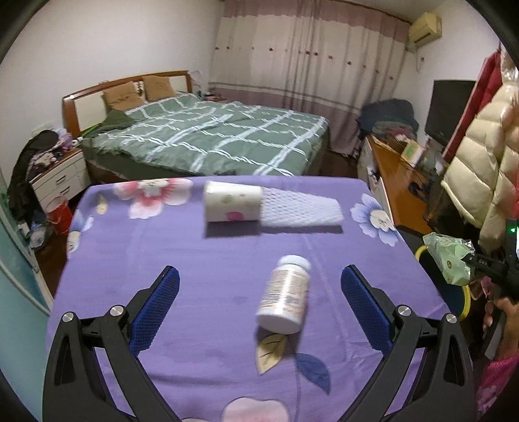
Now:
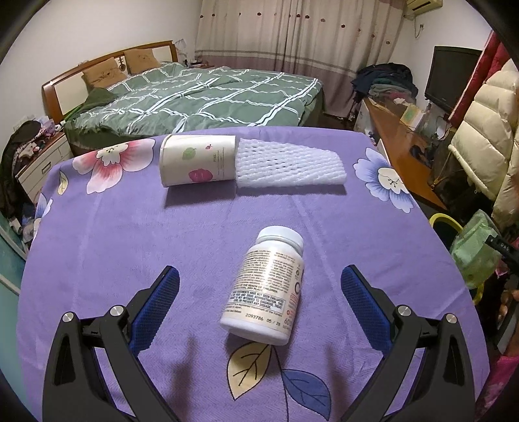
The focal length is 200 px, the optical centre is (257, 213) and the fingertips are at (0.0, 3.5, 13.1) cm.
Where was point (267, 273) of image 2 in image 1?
[287, 283]
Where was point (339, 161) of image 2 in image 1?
[338, 207]
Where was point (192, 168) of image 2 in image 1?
[229, 210]
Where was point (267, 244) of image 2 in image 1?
[286, 266]
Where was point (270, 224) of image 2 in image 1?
[286, 254]
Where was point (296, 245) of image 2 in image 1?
[306, 268]
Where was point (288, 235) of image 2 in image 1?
[300, 261]
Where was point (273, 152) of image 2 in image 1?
[288, 199]
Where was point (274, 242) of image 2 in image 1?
[290, 265]
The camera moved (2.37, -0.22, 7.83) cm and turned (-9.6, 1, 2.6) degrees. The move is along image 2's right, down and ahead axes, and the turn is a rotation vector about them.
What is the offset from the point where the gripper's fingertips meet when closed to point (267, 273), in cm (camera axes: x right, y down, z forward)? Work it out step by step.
Match in image 1: (287, 283)
Lens distortion: too large to triangulate
Depth ~ 12.3 cm
Right of the camera = (x - centre x) * depth / focal length = (267 - 257) * 12.3 / 200 = 0.6 cm
Down from the camera = (y - centre y) * depth / focal length = (273 - 213) * 12.3 / 200 = 3.7 cm
Offset = (right, down, depth) - fingertips = (0.6, 3.7, 12.3) - (0.0, 3.5, 13.1) = (0.6, 0.2, -0.8) cm
Is that point where the fingertips would close? yes
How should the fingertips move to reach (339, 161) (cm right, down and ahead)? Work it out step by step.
Match in image 1: (338, 207)
Lens distortion: small
With the camera's turn undone = (338, 207) rotated by (9.6, -1, -2.6) degrees = (334, 169)
Shift in y = 169 - 161 = 8 px, too small to triangulate
Depth ~ 25.9 cm
Right of the camera ~ 11.6 cm
Down from the camera ~ -7.4 cm
Offset = (right, down, depth) - fingertips = (11.6, -7.4, 25.9) - (0.0, 3.5, 13.1) = (11.6, -10.9, 12.8) cm
Is that point where the fingertips would close? no
